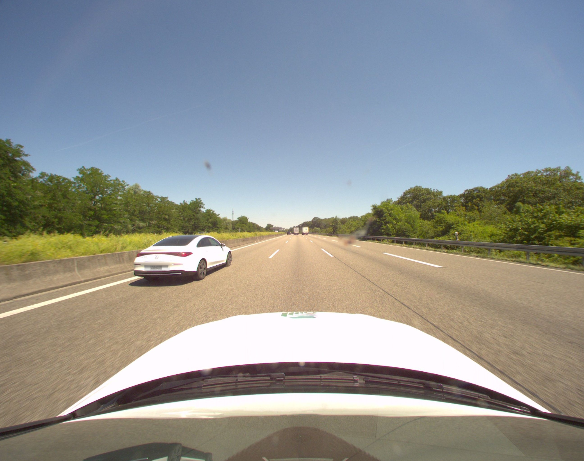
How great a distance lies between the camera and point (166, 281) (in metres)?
5.21

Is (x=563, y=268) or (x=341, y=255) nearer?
(x=563, y=268)

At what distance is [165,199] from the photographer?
51.7 meters

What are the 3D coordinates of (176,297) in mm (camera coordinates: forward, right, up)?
(5199, -2857, -1594)

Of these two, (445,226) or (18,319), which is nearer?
(18,319)

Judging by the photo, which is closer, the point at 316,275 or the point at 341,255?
the point at 316,275

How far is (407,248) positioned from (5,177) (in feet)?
127

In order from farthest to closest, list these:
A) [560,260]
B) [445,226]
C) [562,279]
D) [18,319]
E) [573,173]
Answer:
[573,173], [445,226], [560,260], [562,279], [18,319]

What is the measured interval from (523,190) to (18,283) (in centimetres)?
5752

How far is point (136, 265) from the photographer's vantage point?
4450 millimetres

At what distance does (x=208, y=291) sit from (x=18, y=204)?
106 feet

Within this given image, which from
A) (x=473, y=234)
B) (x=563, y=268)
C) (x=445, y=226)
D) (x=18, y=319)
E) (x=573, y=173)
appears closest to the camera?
(x=18, y=319)

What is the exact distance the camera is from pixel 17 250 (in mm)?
5876

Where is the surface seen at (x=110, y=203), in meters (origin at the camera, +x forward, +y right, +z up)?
(34.96, -29.73, 4.12)

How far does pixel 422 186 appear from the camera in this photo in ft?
236

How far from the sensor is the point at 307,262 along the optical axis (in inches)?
421

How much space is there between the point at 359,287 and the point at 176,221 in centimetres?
5997

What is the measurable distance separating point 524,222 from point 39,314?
71.3 ft

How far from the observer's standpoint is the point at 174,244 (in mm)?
5963

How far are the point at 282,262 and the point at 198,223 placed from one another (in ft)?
204

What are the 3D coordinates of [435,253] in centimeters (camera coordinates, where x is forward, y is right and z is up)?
(1404, 894, -154)

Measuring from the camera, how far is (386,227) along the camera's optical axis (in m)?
31.6

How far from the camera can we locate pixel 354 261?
10798 millimetres
